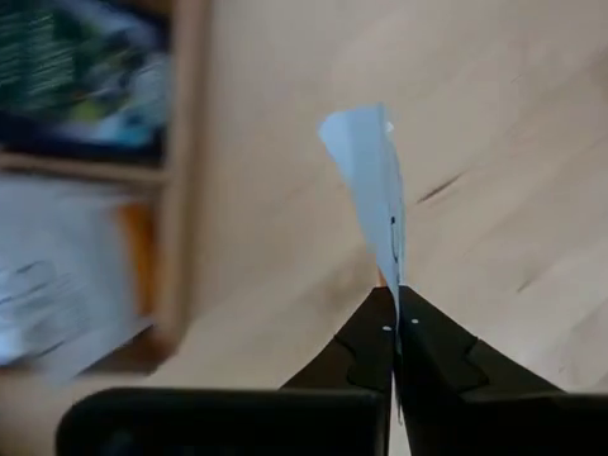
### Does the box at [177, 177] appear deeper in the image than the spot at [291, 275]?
no

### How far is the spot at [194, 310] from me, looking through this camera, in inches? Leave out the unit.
9.4

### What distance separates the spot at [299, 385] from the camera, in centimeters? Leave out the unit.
5.8

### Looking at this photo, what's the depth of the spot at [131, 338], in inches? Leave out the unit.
7.6

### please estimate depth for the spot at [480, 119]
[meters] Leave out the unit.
0.239

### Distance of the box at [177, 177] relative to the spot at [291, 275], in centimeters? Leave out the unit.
9.0

